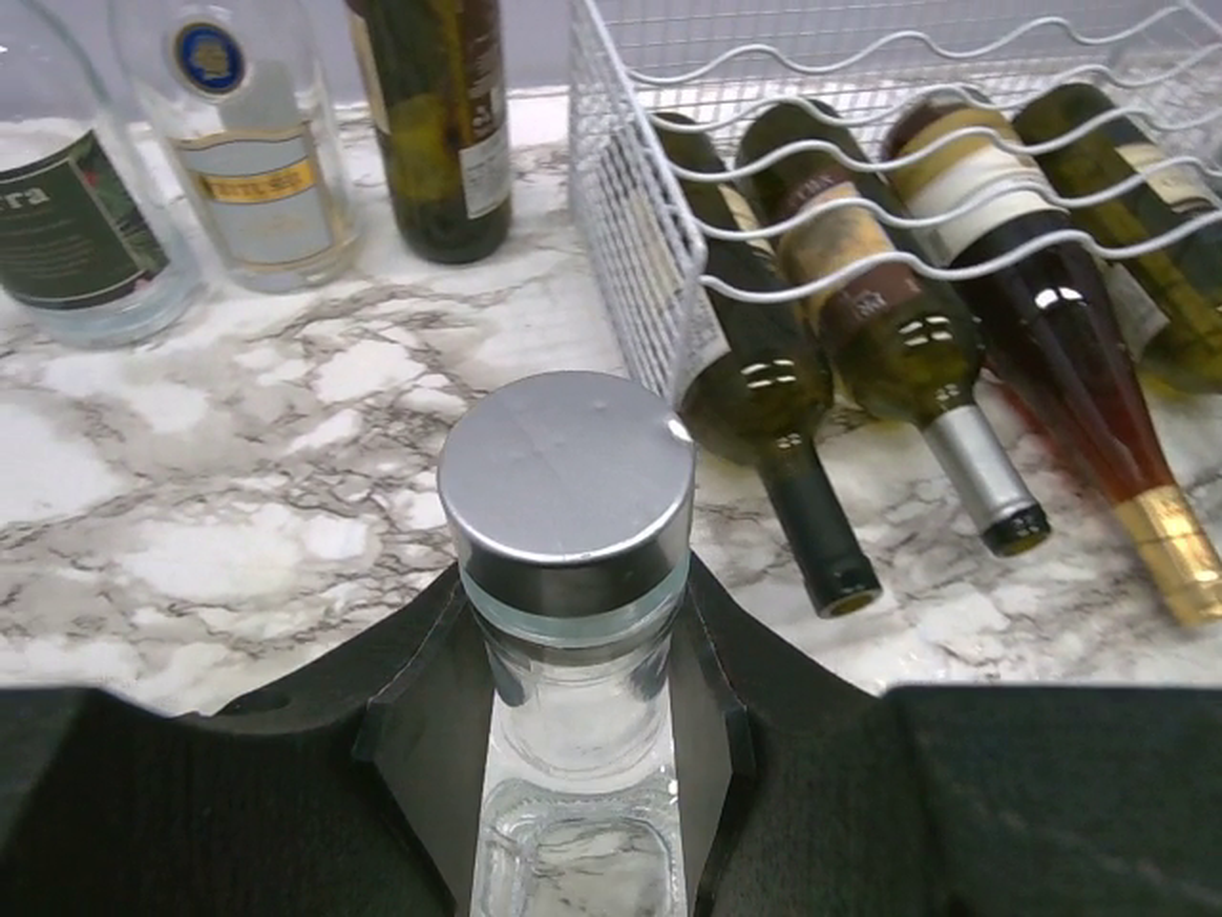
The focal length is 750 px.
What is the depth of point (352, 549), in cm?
35.8
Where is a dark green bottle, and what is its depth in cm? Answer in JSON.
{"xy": [426, 52], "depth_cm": 35.2}
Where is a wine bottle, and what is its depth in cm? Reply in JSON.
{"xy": [898, 333], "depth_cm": 36.4}
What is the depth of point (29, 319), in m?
0.396
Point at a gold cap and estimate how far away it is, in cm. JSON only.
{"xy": [1177, 553], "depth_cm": 34.7}
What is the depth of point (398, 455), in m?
0.388
